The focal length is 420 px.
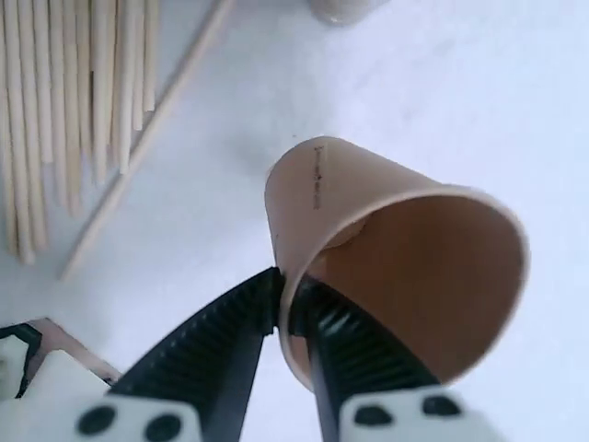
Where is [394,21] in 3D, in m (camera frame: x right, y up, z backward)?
(0.059, 0.108, -0.234)

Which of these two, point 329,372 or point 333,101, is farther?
point 333,101

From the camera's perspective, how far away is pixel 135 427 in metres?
0.072

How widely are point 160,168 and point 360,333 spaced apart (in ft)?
0.487

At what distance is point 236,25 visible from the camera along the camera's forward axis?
0.209 meters

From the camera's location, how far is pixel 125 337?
8.89 inches

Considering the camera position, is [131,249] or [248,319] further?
[131,249]

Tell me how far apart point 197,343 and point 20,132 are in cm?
15.2

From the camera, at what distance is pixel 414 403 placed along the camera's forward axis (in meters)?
0.078

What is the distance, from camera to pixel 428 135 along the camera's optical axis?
0.256 meters

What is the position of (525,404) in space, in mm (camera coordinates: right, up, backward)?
(189, -151, -334)

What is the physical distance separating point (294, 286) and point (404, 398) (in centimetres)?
4.9

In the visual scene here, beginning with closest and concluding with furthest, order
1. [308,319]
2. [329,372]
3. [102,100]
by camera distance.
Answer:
[329,372]
[308,319]
[102,100]

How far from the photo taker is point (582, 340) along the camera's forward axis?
338mm

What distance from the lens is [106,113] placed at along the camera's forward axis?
0.656 feet

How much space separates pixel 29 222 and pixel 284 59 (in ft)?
0.493

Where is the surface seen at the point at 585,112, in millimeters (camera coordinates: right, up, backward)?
(207, 71, -291)

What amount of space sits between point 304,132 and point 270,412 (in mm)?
172

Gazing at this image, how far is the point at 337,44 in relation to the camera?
8.93 inches

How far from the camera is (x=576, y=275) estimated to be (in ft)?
1.051

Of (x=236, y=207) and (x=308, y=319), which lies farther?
(x=236, y=207)

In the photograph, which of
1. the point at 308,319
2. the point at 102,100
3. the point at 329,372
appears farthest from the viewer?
the point at 102,100
